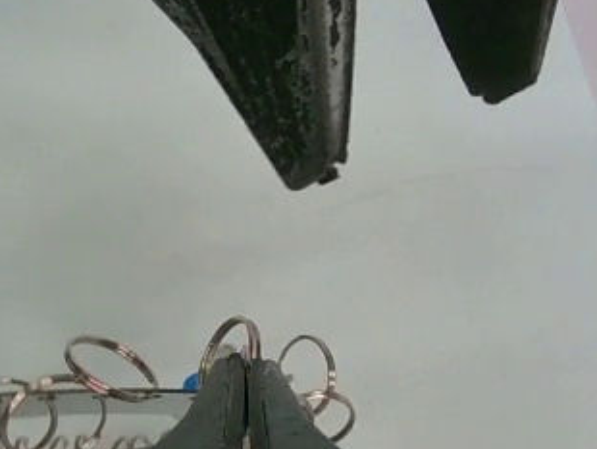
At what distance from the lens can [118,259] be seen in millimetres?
411

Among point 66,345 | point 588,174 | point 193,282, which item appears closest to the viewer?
point 66,345

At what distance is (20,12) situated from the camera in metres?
0.43

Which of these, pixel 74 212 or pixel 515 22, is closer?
pixel 515 22

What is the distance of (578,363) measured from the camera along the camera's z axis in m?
0.60

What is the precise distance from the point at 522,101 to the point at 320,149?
0.59 metres

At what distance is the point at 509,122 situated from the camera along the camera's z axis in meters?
0.65

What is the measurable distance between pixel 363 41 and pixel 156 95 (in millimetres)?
187

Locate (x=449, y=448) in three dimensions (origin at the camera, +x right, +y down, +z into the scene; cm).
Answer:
(10.1, 15.0, 50.0)

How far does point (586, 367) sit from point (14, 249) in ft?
1.47

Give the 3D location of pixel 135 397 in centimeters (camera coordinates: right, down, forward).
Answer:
(-8.6, 9.2, 39.0)

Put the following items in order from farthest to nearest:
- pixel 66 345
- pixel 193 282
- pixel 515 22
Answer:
pixel 193 282
pixel 66 345
pixel 515 22

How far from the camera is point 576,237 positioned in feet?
2.12

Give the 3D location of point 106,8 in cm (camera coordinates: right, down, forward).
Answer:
(-11.6, -12.9, 45.9)

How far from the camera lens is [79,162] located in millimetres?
417

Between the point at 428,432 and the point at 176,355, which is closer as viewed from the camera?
the point at 176,355

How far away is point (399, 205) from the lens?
21.48 inches

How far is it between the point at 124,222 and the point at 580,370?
0.38m

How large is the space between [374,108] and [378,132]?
1.8cm

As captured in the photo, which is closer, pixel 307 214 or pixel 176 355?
pixel 176 355

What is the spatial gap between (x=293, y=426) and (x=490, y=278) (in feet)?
1.62

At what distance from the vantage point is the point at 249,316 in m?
0.45

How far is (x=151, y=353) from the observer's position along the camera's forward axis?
404 mm
